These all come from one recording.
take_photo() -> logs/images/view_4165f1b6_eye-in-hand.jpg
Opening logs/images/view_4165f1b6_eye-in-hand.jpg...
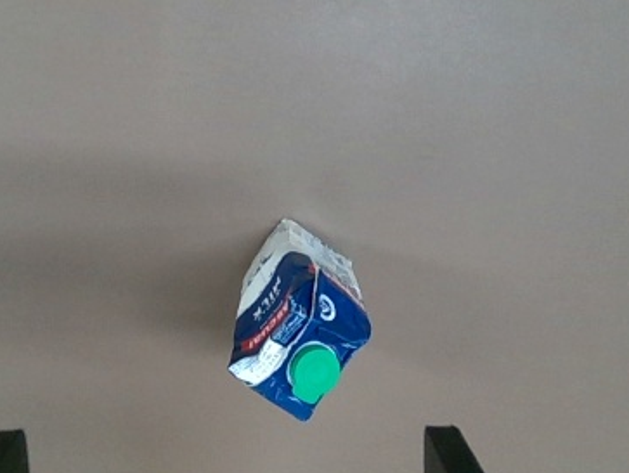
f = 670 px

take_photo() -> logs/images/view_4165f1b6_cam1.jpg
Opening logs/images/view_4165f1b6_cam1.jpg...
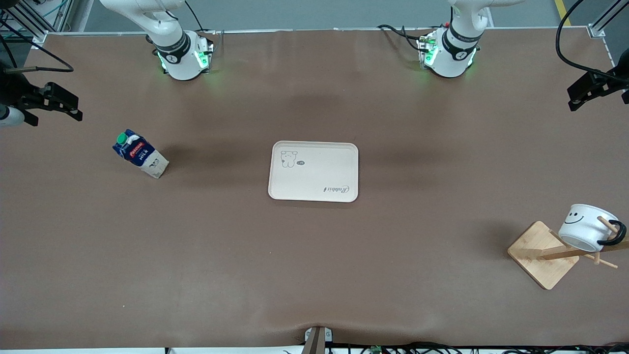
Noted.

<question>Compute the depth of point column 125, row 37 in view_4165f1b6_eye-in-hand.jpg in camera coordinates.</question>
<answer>about 56.4 cm</answer>
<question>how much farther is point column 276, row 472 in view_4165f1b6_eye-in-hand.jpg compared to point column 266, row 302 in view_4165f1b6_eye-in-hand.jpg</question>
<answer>about 17.4 cm</answer>
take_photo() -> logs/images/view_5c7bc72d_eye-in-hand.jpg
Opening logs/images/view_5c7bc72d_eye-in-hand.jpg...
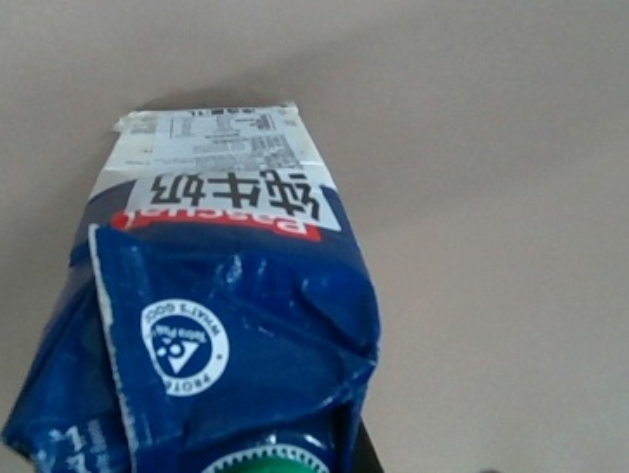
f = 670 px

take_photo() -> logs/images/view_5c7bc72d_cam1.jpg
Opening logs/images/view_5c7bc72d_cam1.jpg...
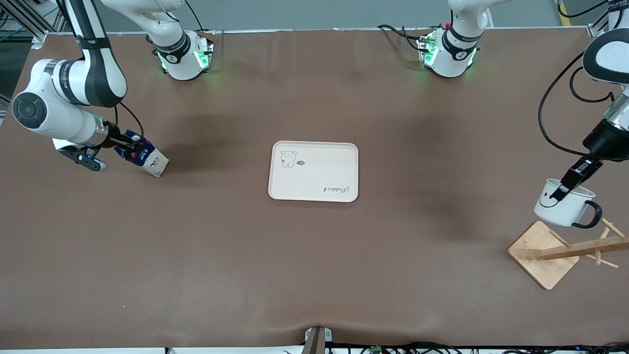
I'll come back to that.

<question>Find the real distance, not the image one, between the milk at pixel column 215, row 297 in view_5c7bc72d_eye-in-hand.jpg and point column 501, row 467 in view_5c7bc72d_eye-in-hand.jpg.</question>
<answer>about 32.1 cm</answer>
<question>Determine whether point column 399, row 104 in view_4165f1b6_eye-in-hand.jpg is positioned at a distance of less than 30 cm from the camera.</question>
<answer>no</answer>
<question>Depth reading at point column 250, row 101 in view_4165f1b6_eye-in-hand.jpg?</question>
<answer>about 58.3 cm</answer>
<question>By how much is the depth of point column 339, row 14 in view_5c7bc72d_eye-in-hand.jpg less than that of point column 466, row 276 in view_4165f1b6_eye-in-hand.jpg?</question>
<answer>35.4 cm</answer>
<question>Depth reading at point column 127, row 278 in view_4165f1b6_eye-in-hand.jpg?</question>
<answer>about 61.2 cm</answer>
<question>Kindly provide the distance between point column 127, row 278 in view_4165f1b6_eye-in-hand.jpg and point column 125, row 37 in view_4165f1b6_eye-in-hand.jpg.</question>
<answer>about 21.7 cm</answer>
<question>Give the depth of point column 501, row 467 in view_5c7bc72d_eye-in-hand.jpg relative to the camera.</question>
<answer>about 39.7 cm</answer>
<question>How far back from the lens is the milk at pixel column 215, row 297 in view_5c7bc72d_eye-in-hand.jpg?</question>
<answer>about 12.5 cm</answer>
